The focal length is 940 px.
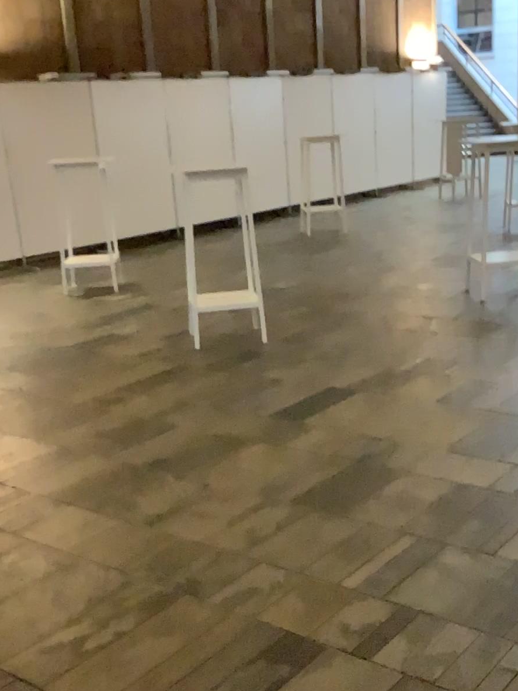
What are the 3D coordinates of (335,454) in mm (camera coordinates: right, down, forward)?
(335, 476, 4069)

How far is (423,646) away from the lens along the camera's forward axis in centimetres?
262

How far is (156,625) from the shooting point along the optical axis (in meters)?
2.83

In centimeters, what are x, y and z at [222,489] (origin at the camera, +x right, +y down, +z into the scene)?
(-15, 58, 379)

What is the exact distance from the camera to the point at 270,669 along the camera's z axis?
8.44ft

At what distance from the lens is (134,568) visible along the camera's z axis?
10.5ft

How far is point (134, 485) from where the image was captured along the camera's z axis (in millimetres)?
3896

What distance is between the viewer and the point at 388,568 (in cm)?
308

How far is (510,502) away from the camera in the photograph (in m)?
3.49

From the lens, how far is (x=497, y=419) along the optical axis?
434 cm

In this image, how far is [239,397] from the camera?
4921mm
